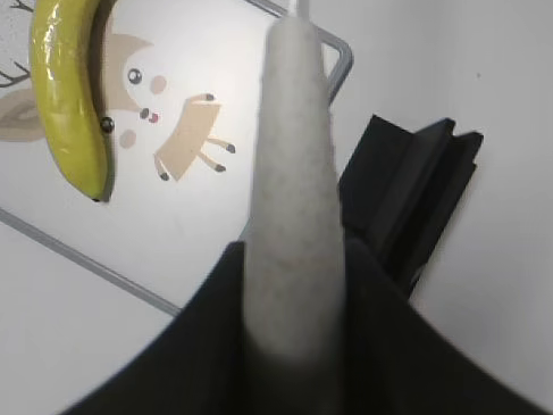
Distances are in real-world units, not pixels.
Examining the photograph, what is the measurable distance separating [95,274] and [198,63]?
0.16m

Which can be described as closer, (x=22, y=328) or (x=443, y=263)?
(x=443, y=263)

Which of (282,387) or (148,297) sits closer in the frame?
(282,387)

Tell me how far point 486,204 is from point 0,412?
0.37 metres

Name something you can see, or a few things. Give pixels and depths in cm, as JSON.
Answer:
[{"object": "knife", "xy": [296, 212], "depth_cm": 9.3}]

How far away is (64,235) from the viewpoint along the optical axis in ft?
1.31

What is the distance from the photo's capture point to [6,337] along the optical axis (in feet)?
1.35

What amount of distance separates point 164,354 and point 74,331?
1.172 feet

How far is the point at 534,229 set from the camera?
1.213 feet

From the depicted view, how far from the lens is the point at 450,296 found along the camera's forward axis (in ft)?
1.24

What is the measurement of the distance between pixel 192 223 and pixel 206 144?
5.5cm

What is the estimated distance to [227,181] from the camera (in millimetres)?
383

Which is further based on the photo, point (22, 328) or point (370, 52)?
point (22, 328)

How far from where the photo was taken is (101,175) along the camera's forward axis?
374 mm

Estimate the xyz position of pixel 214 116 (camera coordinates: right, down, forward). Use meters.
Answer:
(-0.043, -0.062, 0.380)

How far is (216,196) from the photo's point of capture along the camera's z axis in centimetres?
38.4

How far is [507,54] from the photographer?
0.36m

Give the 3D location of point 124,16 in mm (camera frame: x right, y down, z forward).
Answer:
(-104, -131, 381)
